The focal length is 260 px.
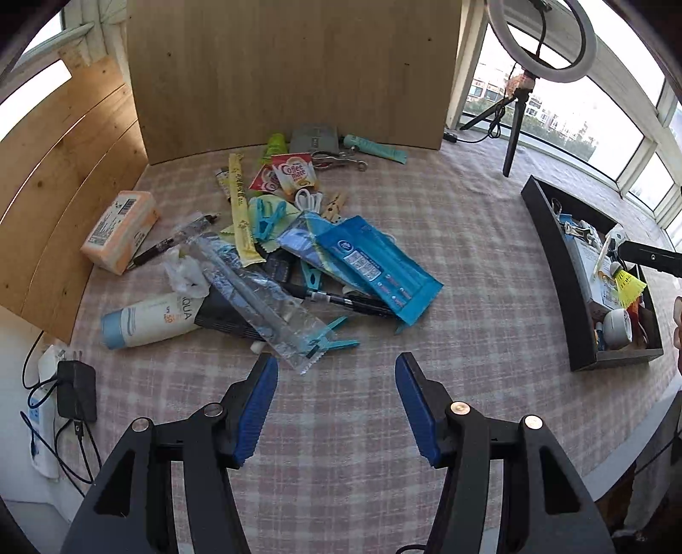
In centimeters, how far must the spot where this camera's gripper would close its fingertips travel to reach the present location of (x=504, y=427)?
8.7

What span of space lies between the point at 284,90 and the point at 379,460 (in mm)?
486

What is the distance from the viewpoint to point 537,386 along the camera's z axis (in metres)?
0.214

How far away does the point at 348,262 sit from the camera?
0.244 meters

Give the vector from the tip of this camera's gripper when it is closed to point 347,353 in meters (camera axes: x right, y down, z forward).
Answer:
(0.010, 0.023, 0.101)

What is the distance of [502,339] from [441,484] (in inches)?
6.43

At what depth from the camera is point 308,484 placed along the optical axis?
17.4 cm

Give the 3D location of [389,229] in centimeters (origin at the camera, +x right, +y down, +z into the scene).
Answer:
(6.2, -7.0, 30.2)

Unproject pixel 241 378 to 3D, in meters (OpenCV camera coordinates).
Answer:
(-0.086, 0.081, 0.215)

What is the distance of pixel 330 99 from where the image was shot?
1.096ft

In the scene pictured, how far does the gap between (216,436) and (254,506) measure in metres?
0.176

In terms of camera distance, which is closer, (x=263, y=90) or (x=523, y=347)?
(x=523, y=347)

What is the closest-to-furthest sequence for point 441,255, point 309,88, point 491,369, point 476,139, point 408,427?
point 408,427
point 491,369
point 441,255
point 309,88
point 476,139

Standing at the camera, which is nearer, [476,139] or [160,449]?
[160,449]

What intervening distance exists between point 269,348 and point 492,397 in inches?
8.74

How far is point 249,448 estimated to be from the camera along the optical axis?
6.9cm

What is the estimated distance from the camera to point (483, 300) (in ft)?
0.861

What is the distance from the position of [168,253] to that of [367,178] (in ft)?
0.907

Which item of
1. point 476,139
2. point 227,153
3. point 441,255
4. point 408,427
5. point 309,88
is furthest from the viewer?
point 476,139

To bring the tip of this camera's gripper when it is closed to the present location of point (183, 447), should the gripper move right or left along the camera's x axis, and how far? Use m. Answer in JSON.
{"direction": "left", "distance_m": 0.043}

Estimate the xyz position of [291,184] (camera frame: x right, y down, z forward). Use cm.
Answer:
(-5.6, -12.9, 30.2)

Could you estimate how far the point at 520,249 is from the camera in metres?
0.304

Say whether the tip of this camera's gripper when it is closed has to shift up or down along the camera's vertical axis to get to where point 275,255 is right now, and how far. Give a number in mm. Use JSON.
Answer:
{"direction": "up", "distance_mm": 69}

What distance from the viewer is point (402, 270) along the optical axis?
0.253 m

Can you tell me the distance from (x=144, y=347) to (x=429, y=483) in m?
0.310

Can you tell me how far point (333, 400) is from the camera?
211mm

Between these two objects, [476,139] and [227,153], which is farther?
[476,139]
